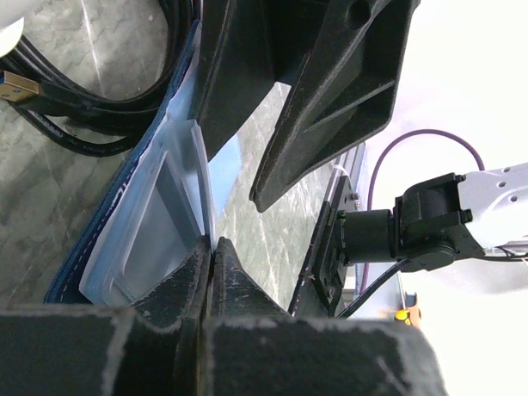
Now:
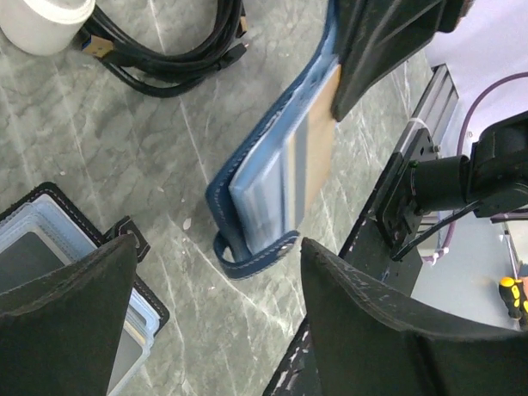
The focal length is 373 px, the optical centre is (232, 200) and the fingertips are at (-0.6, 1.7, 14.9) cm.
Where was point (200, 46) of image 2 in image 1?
[150, 88]
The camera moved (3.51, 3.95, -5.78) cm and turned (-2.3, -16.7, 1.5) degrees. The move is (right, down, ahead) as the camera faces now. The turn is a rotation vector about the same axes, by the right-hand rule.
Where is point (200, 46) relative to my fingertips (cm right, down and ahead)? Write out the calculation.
Match in image 1: (150, 88)
Lens distortion: small
With the camera's turn undone = (150, 88) rotated by (2.3, 16.7, -1.5) degrees = (257, 75)
Parallax in x = 257 − 200 = 57 px
Pixels from centre = 257 − 232 = 25 px
Depth = (focal length × move right − pixels from centre × move ahead) ÷ parallax = (373 × 3.51 − 25 × (-5.78)) ÷ 57 = (1309.23 − (-144.5)) ÷ 57 = 1453.73 ÷ 57 = 25.5 cm
Right of the camera = (x − centre x) × depth ÷ focal length = (200 − 232) × 25.5 ÷ 373 = -2.2 cm
Down from the camera = (y − centre y) × depth ÷ focal length = (46 − 200) × 25.5 ÷ 373 = -10.5 cm
Offset = (right, down, depth) − fingertips = (-2.2, -10.5, 25.5) − (-0.6, 1.7, 14.9) = (-1.6, -12.2, 10.6) cm
If I closed now, would that point be between the fingertips? no
